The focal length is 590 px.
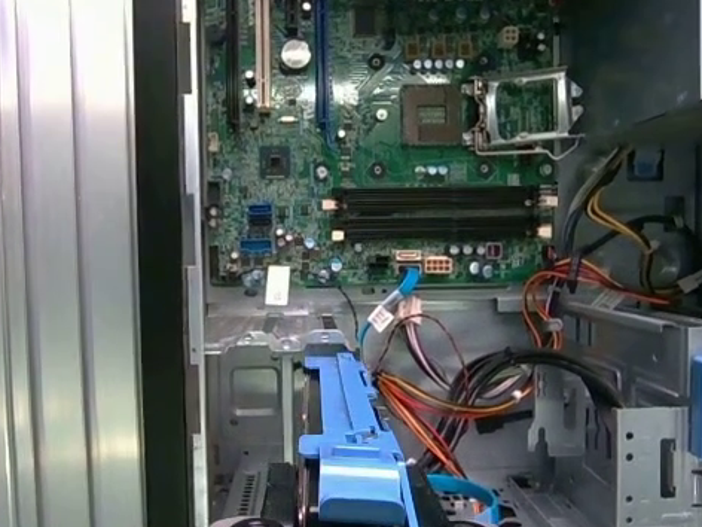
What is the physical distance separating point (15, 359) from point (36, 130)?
0.17 metres

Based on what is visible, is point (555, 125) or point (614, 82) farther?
point (555, 125)

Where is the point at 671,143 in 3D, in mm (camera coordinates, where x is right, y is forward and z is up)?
(224, 427, 84)

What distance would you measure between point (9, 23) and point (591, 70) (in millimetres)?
409

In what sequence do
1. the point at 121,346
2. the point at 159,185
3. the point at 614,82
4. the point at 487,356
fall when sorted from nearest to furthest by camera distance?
the point at 159,185
the point at 614,82
the point at 487,356
the point at 121,346

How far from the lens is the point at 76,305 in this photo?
42.1 cm

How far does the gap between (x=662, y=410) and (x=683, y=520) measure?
2.15 inches

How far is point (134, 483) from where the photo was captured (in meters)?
0.43

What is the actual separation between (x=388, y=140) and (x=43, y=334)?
29.0 cm

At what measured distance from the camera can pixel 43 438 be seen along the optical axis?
0.42m

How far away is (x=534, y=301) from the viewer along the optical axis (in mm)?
418

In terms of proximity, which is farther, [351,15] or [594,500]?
[351,15]

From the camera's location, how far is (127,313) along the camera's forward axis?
1.393 ft

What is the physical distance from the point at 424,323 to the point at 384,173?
0.11 meters

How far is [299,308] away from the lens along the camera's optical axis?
420 millimetres

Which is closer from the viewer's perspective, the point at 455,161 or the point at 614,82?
the point at 614,82

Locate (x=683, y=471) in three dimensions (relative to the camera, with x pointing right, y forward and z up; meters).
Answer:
(0.157, 0.288, -0.098)

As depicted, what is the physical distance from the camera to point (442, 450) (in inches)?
14.60

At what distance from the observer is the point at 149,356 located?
255mm

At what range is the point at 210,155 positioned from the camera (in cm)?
40.8

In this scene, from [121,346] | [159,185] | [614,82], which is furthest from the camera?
[121,346]

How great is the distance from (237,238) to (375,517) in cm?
31.8

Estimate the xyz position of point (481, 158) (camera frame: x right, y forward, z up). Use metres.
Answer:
(0.092, 0.425, 0.074)
